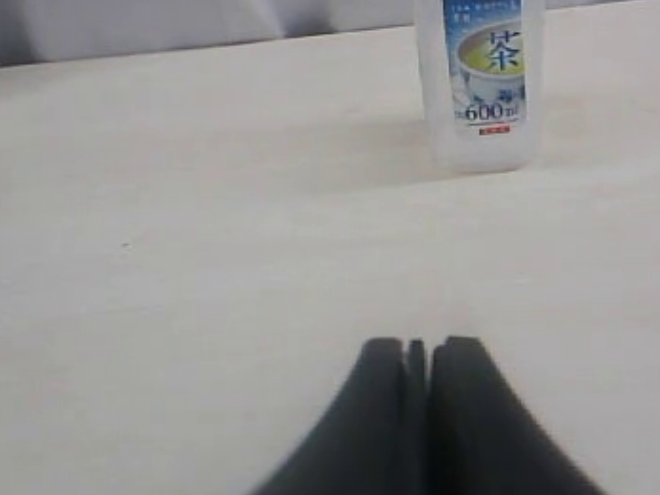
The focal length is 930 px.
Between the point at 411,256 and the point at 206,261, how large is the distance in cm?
10.0

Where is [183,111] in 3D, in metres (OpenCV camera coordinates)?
(-0.091, -0.085, 0.597)

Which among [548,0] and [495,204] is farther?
[548,0]

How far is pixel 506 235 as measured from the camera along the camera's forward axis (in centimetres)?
44.7

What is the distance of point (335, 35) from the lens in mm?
664

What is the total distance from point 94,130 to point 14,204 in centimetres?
8.1

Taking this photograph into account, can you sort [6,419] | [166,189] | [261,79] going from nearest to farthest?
[6,419]
[166,189]
[261,79]

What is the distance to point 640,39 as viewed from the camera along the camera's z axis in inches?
23.74

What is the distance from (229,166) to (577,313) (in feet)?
0.745

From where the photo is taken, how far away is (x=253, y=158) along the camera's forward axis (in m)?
0.538

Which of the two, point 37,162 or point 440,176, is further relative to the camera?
point 37,162

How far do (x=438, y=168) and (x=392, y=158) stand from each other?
2.8cm

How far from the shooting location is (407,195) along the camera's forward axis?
48.6 cm

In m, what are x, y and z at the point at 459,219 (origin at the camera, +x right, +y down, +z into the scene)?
(0.064, -0.014, 0.462)

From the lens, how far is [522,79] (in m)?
0.460

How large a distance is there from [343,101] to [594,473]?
319 mm

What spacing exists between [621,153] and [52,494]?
320 mm

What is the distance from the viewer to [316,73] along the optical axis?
0.620 metres

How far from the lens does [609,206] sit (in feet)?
1.487

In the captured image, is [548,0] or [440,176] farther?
[548,0]

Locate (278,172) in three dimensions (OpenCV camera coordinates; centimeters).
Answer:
(-2.8, -4.2, 52.3)

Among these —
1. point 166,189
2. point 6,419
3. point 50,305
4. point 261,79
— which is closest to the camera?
point 6,419

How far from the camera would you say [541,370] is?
0.370m
